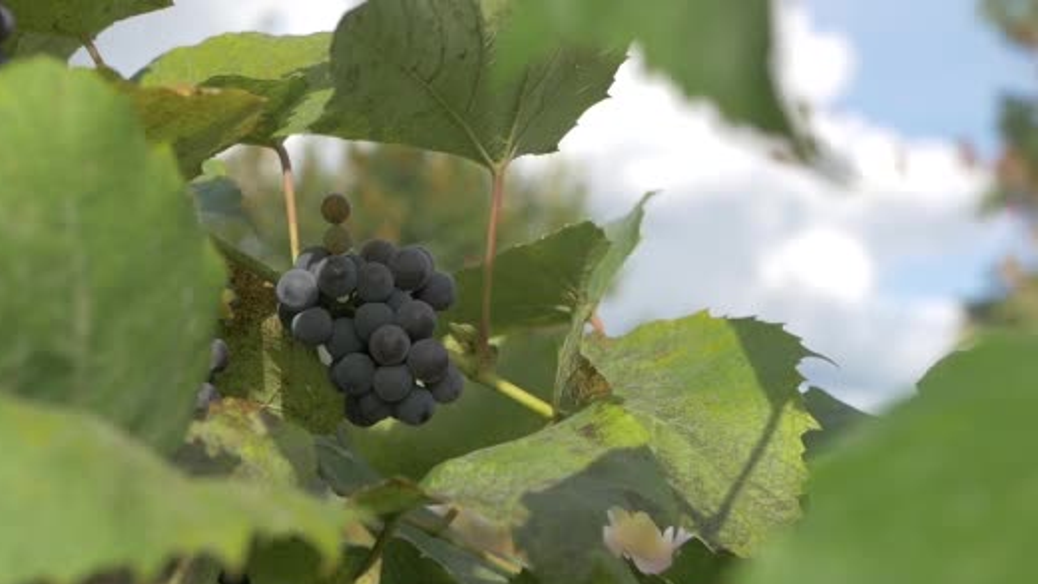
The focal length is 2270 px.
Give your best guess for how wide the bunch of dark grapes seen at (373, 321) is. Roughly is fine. About 57 mm.
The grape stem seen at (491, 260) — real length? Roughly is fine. About 78 mm.
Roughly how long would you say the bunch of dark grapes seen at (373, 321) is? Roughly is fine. About 91 mm.
